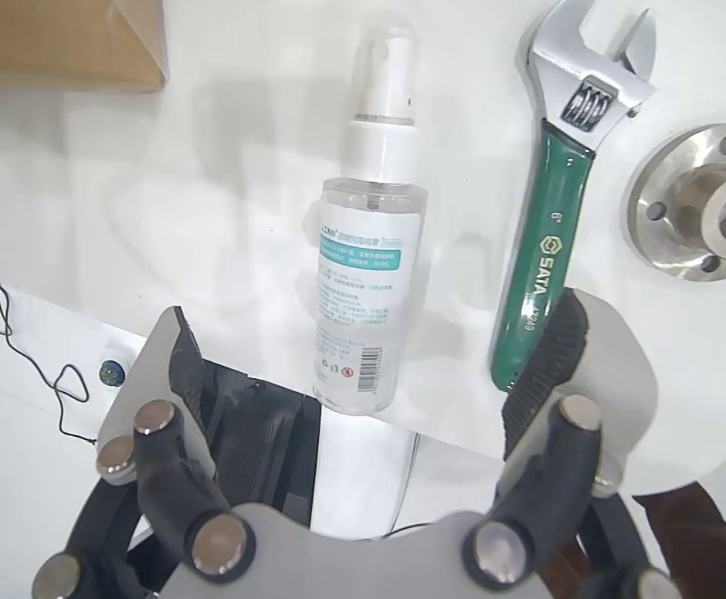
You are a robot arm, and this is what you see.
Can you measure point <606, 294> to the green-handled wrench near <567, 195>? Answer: Around 2 inches, point to point.
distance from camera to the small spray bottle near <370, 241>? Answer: Its depth is about 5 inches.
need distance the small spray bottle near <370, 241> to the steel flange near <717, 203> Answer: Close to 4 inches.
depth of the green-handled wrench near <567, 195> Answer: 5 inches or so.
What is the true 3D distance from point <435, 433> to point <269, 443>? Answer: About 23 inches.
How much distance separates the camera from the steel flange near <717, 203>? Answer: Estimated at 4 inches.
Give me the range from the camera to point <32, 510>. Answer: Somewhere near 63 inches.
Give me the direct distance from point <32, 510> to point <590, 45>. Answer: 95 inches
